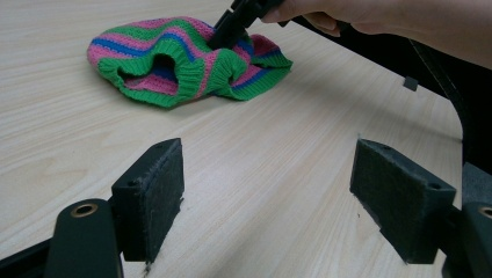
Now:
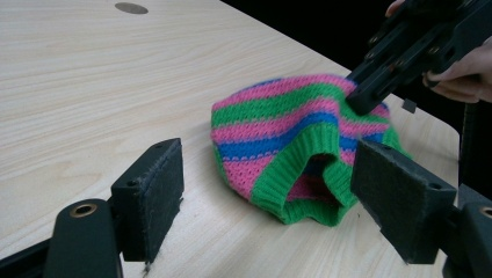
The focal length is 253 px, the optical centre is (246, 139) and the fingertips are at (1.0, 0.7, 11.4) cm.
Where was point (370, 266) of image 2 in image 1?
[372, 253]
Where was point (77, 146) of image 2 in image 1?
[60, 141]
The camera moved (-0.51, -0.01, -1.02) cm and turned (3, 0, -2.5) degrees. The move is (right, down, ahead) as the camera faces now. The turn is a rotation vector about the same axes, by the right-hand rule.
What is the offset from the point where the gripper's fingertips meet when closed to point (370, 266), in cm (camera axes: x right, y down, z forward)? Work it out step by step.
Match in image 1: (372, 253)
Lens distortion: small
With the camera's turn undone = (372, 253) rotated by (-3, 0, 2.5) degrees = (370, 275)
Disparity in y = 275 - 266 = 9 px, too small to triangulate
Depth by eye ~ 17.9 cm
Right of the camera ~ 8.9 cm
Down from the camera ~ 9.2 cm
From the fingertips = (right, down, depth) - fingertips = (8.9, 9.2, 17.9) - (1.0, 0.7, 11.4) = (7.9, 8.5, 6.5) cm
Between the fingers? no
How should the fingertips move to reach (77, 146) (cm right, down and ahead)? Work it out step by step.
Match in image 1: (60, 141)
Lens distortion: small
With the camera's turn undone = (60, 141) rotated by (-3, 0, 2.5) degrees = (60, 146)
Disparity in x = 60 - 77 = -17 px
Pixels from centre = 60 - 246 = -186 px
Depth = (focal length * move right - pixels from centre * move ahead) / disparity = (253 * (-0.51) - (-186) * (-1.02)) / (-17) = (-129.03 - 189.72) / (-17) = -318.75 / (-17) = 18.8 cm
Right of the camera = (x - centre x) * depth / focal length = (77 - 246) * 18.8 / 253 = -12.6 cm
Down from the camera = (y - centre y) * depth / focal length = (146 - 139) * 18.8 / 253 = 0.5 cm
From the fingertips = (right, down, depth) - fingertips = (-12.6, 0.5, 18.8) - (1.0, 0.7, 11.4) = (-13.6, -0.2, 7.4) cm
Between the fingers? no
